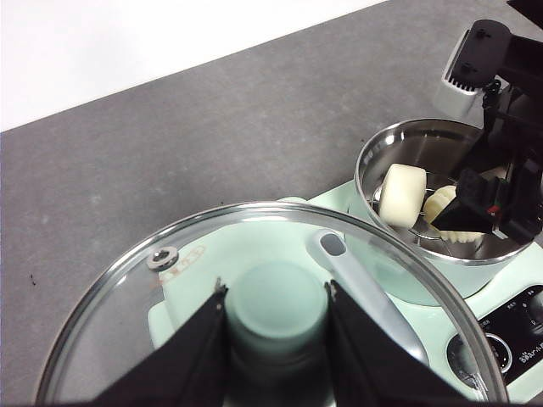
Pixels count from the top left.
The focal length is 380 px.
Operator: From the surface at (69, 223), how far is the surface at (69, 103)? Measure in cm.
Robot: Close to 22.5 cm.
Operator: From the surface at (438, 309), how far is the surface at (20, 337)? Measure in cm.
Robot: Close to 41.8 cm.
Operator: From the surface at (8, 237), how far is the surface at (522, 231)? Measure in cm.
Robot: Close to 53.8 cm.
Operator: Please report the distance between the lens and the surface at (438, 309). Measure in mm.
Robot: I'd estimate 349 mm.
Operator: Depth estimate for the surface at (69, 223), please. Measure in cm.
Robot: Depth: 48.4 cm.
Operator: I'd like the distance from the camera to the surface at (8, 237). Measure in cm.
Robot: Roughly 47.3 cm from the viewpoint.
